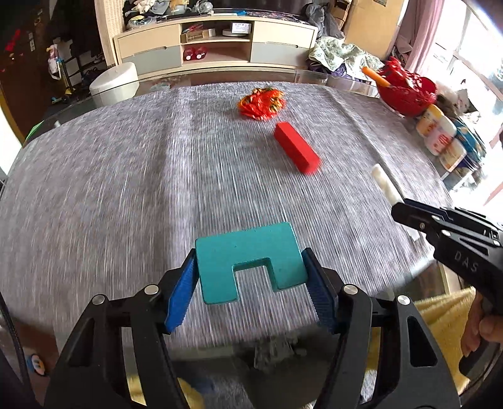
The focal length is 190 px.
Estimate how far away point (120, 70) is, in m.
0.769
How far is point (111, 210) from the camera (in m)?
0.173
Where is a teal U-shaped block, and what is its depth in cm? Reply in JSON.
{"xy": [250, 261], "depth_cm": 10.2}
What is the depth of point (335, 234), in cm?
18.4
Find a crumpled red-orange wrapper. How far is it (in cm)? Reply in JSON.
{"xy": [262, 104], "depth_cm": 25.2}
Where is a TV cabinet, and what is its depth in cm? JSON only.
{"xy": [217, 47], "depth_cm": 120.3}
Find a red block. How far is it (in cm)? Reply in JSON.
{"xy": [295, 148], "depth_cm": 21.6}
